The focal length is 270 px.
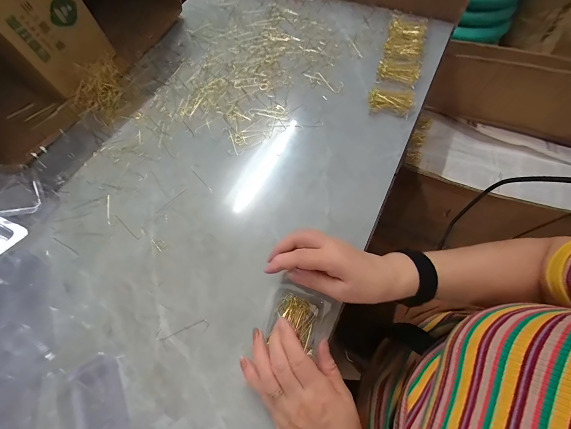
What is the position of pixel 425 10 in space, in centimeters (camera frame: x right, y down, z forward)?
(35.5, -51.9, 69.1)

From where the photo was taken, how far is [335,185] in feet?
1.354

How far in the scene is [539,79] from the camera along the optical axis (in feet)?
1.956

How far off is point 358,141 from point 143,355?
426 mm

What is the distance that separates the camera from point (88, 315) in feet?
1.135

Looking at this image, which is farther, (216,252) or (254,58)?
(254,58)

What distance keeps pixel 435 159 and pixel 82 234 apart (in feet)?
2.468

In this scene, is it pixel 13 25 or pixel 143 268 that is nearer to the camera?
pixel 143 268

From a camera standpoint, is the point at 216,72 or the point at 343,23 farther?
the point at 343,23

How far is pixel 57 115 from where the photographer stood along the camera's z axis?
49.7 centimetres

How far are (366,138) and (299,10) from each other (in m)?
0.411

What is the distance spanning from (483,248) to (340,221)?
16.9cm

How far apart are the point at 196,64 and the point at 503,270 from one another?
61.7 centimetres

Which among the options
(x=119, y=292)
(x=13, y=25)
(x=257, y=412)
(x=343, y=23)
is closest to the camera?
(x=257, y=412)

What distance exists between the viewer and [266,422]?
0.284 m

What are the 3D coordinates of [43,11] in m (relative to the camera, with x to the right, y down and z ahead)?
(-0.398, -0.333, 0.446)

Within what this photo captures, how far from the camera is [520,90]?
2.058 ft

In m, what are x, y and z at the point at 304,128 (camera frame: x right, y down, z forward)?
(0.032, -0.149, 0.469)

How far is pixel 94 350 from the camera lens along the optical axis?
327mm

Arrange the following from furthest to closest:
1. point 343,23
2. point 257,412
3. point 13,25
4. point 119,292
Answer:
point 343,23
point 13,25
point 119,292
point 257,412

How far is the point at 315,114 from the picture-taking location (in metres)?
0.480

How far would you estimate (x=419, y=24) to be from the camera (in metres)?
0.552

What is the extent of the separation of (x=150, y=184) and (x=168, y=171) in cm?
3.4
